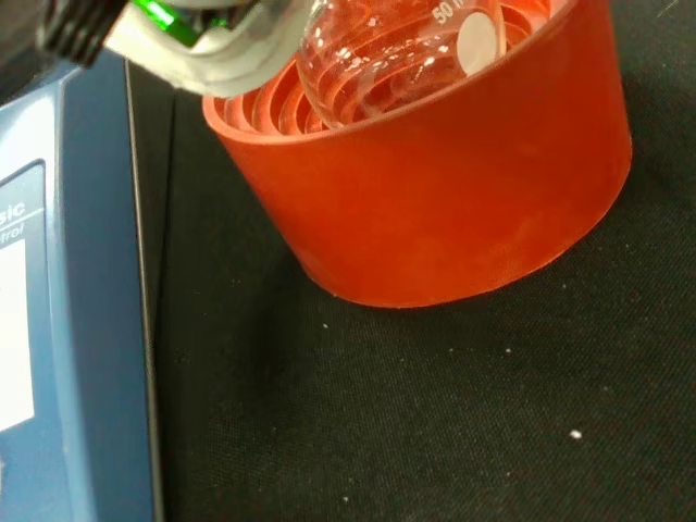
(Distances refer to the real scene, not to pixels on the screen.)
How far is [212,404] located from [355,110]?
7.6 centimetres

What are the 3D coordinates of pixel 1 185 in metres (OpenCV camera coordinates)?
(-0.077, -0.017, 0.147)

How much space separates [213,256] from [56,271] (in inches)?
2.88

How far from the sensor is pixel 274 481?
133 millimetres

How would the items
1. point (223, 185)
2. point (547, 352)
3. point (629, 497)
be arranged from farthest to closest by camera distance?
point (223, 185) → point (547, 352) → point (629, 497)

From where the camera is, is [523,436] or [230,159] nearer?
[523,436]

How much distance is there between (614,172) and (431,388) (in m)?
0.065

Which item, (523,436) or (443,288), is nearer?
(523,436)

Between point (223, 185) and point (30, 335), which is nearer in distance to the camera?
point (30, 335)

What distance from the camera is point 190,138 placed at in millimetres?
264

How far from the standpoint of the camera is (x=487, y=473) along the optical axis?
0.382ft

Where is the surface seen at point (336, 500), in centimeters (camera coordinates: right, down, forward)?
(-0.3, 4.5, 12.4)

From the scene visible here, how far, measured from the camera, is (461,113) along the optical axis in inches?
4.73

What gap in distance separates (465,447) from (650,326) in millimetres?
41

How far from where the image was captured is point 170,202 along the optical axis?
0.765ft

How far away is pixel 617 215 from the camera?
148 mm

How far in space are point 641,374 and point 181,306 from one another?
0.121 m

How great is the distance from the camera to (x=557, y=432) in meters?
0.117

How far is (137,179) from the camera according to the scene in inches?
6.95

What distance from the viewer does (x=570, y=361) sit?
0.126m

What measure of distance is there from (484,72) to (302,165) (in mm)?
38

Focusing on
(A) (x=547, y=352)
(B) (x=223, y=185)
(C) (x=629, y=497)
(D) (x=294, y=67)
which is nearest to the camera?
(C) (x=629, y=497)

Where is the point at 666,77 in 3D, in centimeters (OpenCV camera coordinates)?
(8.2, -4.8, 17.6)
